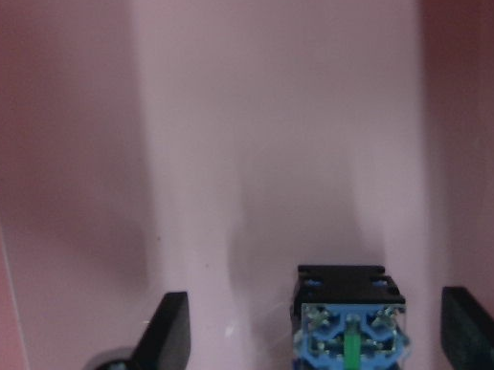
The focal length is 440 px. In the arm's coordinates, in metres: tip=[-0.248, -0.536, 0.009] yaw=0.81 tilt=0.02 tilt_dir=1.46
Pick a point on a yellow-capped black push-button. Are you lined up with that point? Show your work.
Yellow-capped black push-button: pixel (350, 323)
Spot straight below the gripper: (312, 302)
Error right in the picture ≈ 0.011 m
Error up in the picture ≈ 0.003 m
Picture right, in the arm's axes = (cos(yaw), sin(yaw)) = (cos(0.81), sin(0.81)) = (0.689, 0.724)
Picture up, in the arm's axes = (-sin(yaw), cos(yaw)) = (-0.724, 0.689)
Move = error right · picture right + error up · picture up = 0.011 · (0.689, 0.724) + 0.003 · (-0.724, 0.689) = (0.005, 0.010) m
Goal = tip + move = (-0.248, -0.536) + (0.005, 0.010) = (-0.243, -0.526) m
Distance to move = √(0.005² + 0.010²) = 0.011 m
Lined up (within 0.02 m)? 0.011 < 0.02, so yes
